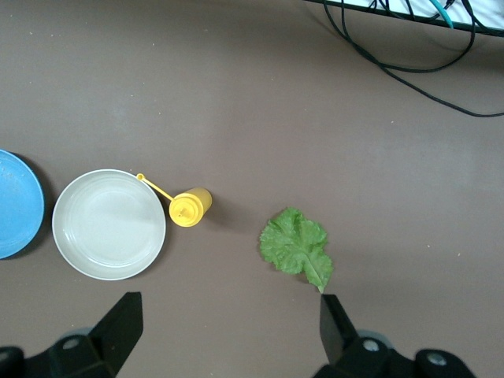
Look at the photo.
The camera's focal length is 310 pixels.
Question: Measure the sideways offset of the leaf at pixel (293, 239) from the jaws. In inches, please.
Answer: Something like 3.4 in to the right.

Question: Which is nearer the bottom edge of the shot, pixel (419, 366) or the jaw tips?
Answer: Pixel (419, 366) is closer to the bottom edge than the jaw tips.

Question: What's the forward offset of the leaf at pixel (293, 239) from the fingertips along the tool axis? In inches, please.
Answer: Looks like 15.5 in.

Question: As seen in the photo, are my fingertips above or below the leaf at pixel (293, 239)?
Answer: The fingertips appear below the leaf at pixel (293, 239) in the photo.

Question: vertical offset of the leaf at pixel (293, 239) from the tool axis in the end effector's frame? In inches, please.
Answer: Shift 3.1 in down.

